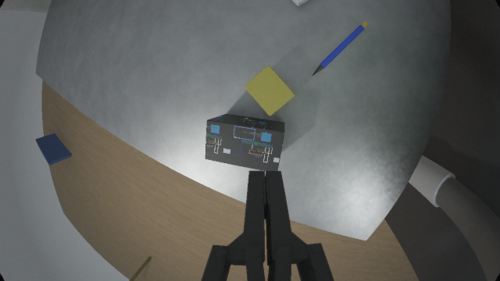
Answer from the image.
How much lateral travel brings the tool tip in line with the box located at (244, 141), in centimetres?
left: 1.7 centimetres
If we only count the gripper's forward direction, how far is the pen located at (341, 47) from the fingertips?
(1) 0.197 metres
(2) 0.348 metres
1
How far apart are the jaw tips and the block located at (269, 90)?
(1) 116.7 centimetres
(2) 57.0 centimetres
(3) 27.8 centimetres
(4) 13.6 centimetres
4
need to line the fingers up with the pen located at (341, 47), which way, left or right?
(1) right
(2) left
1
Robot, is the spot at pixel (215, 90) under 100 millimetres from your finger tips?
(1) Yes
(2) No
2
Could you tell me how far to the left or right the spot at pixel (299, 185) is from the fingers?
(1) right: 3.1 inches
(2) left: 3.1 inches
1
